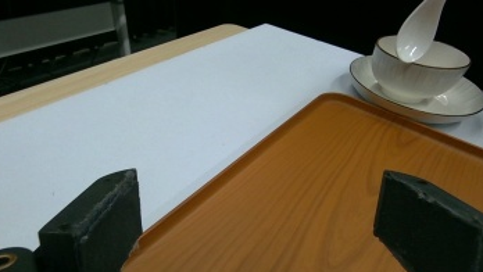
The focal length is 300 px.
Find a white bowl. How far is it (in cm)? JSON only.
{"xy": [415, 71], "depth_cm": 36.2}
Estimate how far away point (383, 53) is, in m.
0.381
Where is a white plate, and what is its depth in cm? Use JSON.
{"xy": [455, 106], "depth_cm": 40.6}
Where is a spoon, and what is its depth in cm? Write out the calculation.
Pixel: (418, 31)
Opposite edges: (407, 19), (434, 37)
Span in pixels = sqrt((434 - 407)**2 + (37 - 19)**2) = 32 px
Real span ~ 4.4 cm
Depth = focal length * real span / span in pixels = 300 * 4.4 / 32 = 41.2 cm
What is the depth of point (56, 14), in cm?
146.6
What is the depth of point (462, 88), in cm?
42.2
